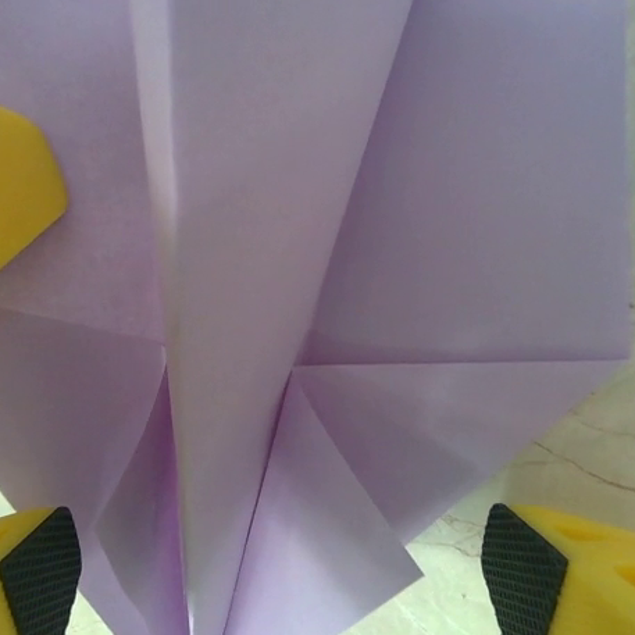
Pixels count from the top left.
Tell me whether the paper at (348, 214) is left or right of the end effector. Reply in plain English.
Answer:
right
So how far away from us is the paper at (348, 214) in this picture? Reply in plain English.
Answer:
Close to 0.093 meters.
